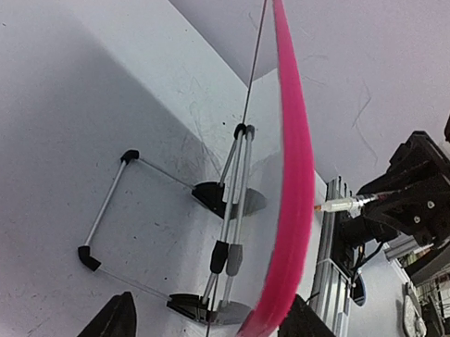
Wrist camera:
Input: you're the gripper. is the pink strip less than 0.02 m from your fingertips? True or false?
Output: False
